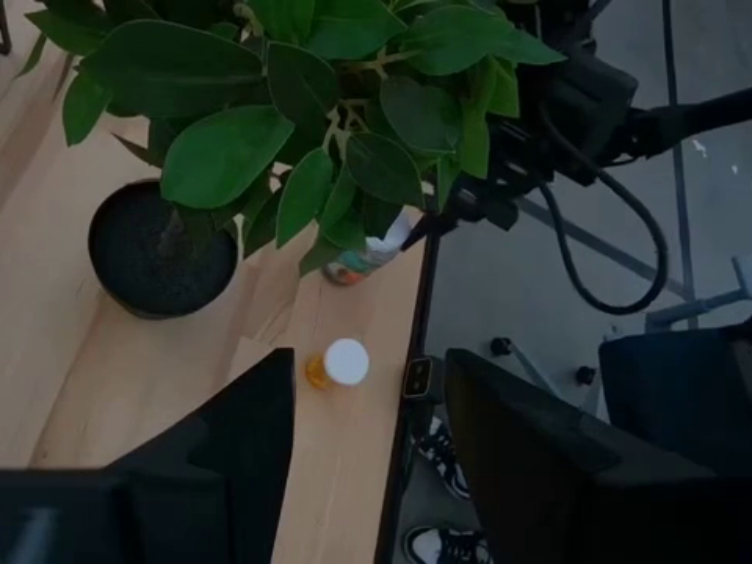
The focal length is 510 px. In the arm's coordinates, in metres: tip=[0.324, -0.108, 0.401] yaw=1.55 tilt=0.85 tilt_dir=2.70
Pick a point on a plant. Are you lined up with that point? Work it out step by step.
Plant: pixel (315, 60)
Going straight down, the gripper lands at: (146, 473)
Gap right in the image ≈ -0.015 m, after correcting for the viewing angle (in raw pixels, the point is right of the landing spot)
Gap up in the image ≈ 0.086 m
Image right, in the arm's axes = (cos(yaw), sin(yaw)) = (cos(1.55), sin(1.55)) = (0.021, 1.000)
Image up, in the arm's axes = (-sin(yaw), cos(yaw)) = (-1.000, 0.021)
Move = gap right · image right + gap up · image up = -0.015 · (0.021, 1.000) + 0.086 · (-1.000, 0.021) = (-0.086, -0.013) m
Target = tip + move = (0.324, -0.108) + (-0.086, -0.013) = (0.238, -0.121) m
Length of the move = √((-0.086)² + (-0.013)²) = 0.087 m
Lined up (within 0.02 m)? 0.087 ≥ 0.02, so no
